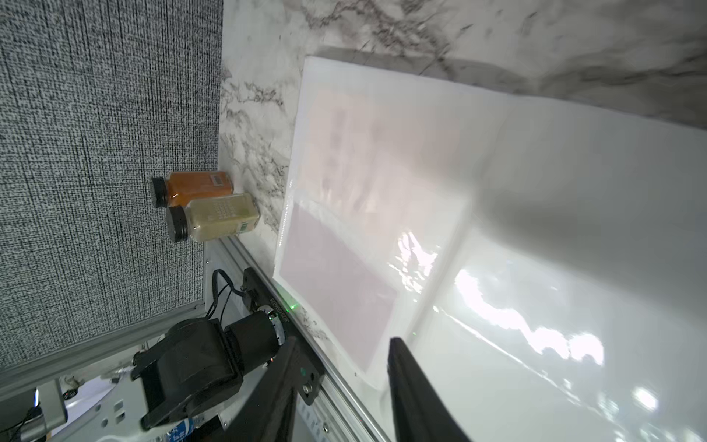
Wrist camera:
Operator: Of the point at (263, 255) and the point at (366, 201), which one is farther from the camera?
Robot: the point at (263, 255)
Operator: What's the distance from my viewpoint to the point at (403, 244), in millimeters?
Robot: 177 millimeters
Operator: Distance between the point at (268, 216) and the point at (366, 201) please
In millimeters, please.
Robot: 198 millimeters
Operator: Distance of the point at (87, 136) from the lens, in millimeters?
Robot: 372 millimeters
